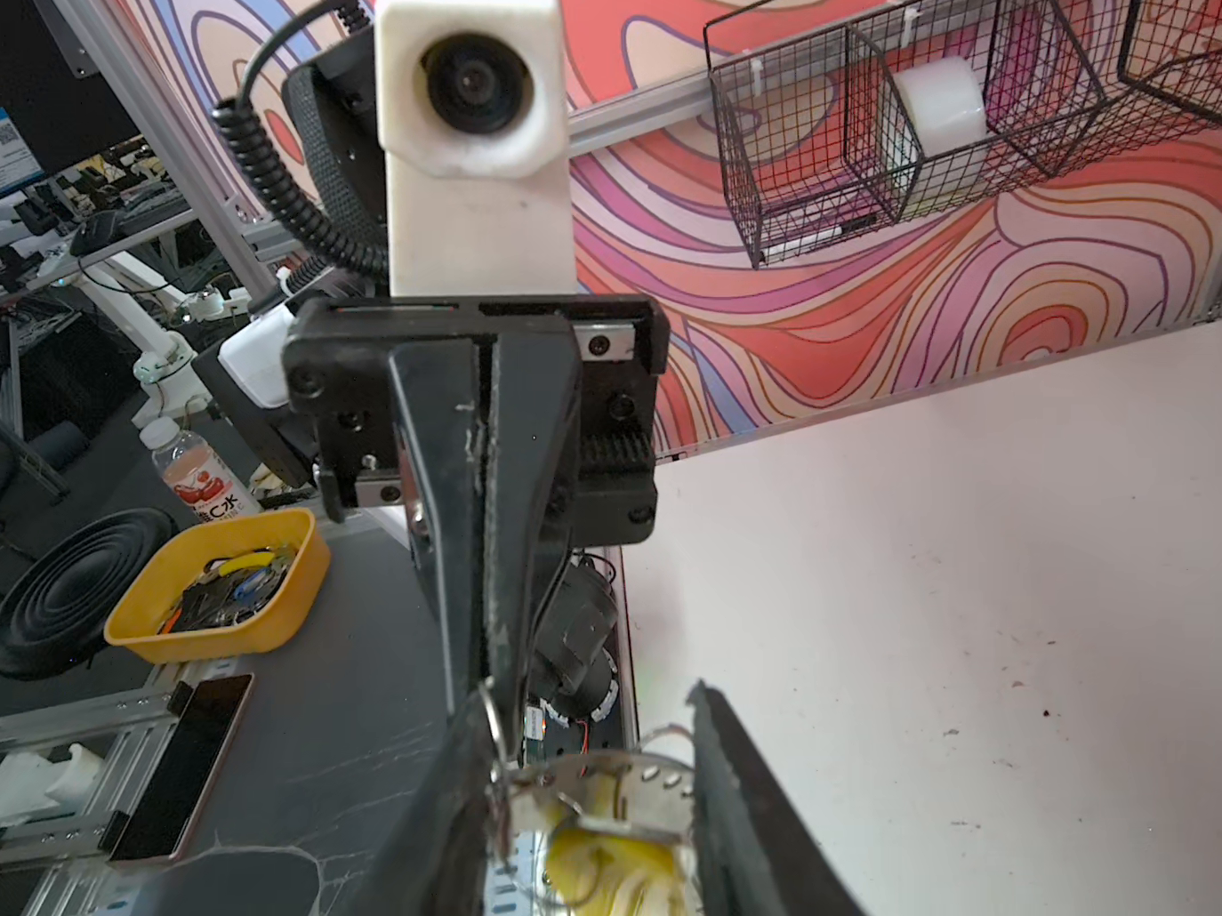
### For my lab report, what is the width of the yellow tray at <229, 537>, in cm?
25.6 cm

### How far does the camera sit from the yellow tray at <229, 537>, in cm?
79.0 cm

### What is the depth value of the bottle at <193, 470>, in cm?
78.9 cm

